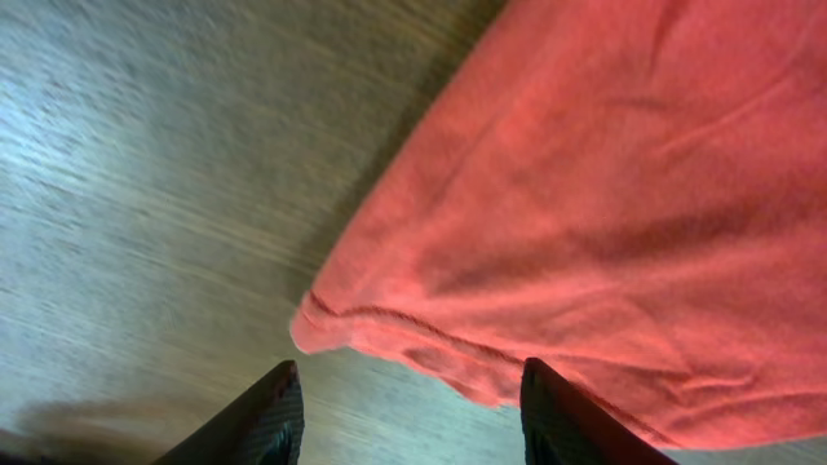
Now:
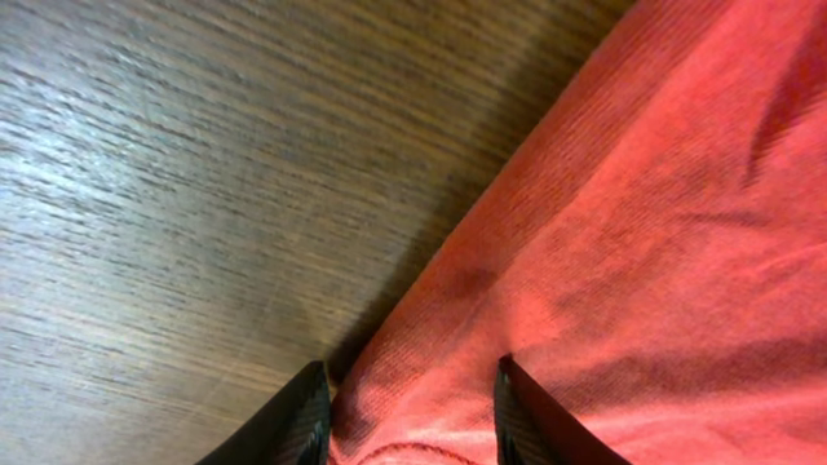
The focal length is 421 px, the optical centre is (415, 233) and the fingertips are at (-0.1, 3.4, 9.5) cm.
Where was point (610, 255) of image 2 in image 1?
[553, 134]
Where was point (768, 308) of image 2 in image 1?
[670, 188]
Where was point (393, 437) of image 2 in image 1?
[374, 299]
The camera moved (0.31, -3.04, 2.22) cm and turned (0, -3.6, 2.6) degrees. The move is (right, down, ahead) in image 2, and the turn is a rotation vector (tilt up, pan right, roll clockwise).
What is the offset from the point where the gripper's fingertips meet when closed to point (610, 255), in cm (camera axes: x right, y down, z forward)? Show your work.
Match in image 1: (553, 134)
Lens distortion: small
With the camera's turn undone = (553, 134) rotated by (0, 3.6, -2.6) degrees = (578, 125)
Shift in y = 125 - 255 = -130 px
Pixels from centre = 125 - 233 = -108 px
Depth = (focal length * move down - pixels from centre * move ahead) / shift = (421 * (-3.04) - (-108) * 2.22) / (-130) = (-1279.84 - (-239.76)) / (-130) = -1040.08 / (-130) = 8.0 cm
Right of the camera = (x - centre x) * depth / focal length = (610 - 415) * 8.0 / 421 = 3.7 cm
Down from the camera = (y - centre y) * depth / focal length = (255 - 233) * 8.0 / 421 = 0.4 cm
From the fingertips = (right, down, depth) - fingertips = (3.7, 0.4, 8.0) - (-0.1, 3.4, 9.5) = (3.8, -3.0, -1.5) cm
If I closed now, would that point be between the fingertips? no
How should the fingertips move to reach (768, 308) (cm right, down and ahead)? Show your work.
Match in image 1: (670, 188)
Lens distortion: small
With the camera's turn undone = (670, 188) rotated by (0, 3.6, -2.6) degrees = (705, 174)
Shift in y = 174 - 308 = -134 px
Pixels from centre = 174 - 233 = -59 px
Depth = (focal length * move down - pixels from centre * move ahead) / shift = (421 * (-3.04) - (-59) * 2.22) / (-134) = (-1279.84 - (-130.98)) / (-134) = -1148.86 / (-134) = 8.6 cm
Right of the camera = (x - centre x) * depth / focal length = (768 - 415) * 8.6 / 421 = 7.2 cm
Down from the camera = (y - centre y) * depth / focal length = (308 - 233) * 8.6 / 421 = 1.5 cm
From the fingertips = (right, down, depth) - fingertips = (7.2, 1.5, 8.6) - (-0.1, 3.4, 9.5) = (7.3, -1.9, -0.9) cm
If I closed now, would that point be between the fingertips? no
